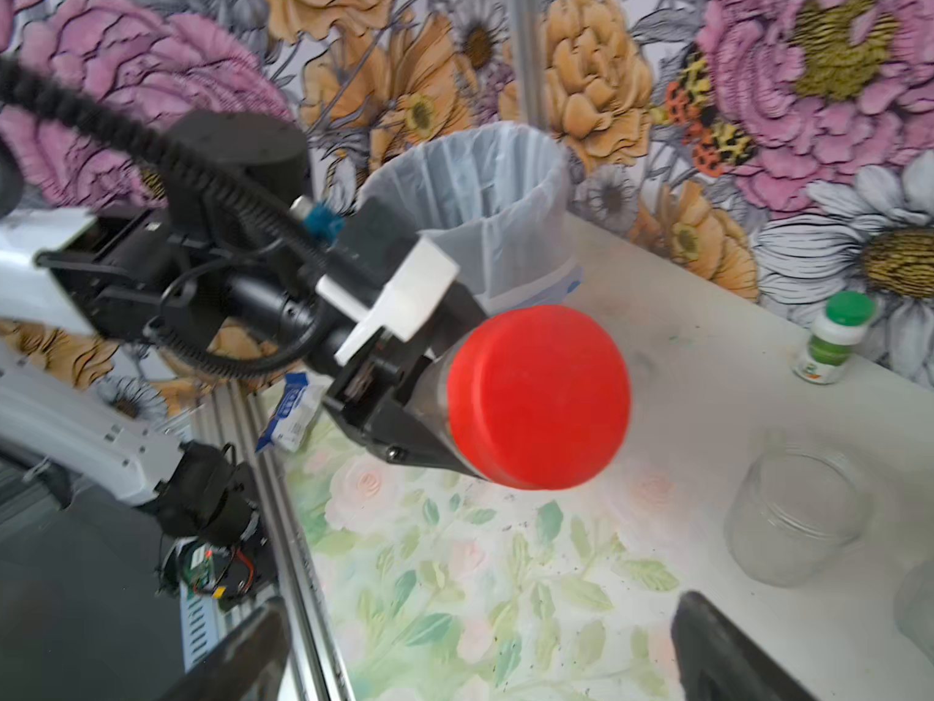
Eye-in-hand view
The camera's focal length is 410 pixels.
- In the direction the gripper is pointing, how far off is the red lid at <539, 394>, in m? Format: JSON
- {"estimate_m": 0.060}
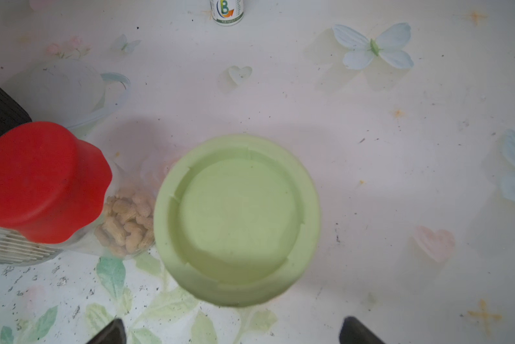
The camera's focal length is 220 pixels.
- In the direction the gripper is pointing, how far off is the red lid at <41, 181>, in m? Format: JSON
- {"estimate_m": 0.052}
